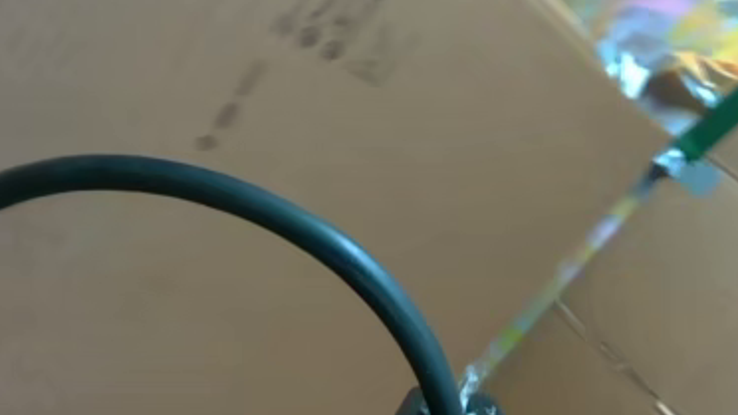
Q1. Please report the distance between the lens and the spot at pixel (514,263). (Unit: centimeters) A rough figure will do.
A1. 86

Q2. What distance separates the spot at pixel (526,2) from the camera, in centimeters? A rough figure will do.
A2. 54

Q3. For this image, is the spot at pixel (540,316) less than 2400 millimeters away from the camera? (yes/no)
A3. Yes

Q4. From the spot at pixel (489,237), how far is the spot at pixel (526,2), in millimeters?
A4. 317

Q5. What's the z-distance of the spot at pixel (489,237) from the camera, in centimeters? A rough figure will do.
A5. 78

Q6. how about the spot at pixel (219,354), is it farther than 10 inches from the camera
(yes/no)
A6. Yes

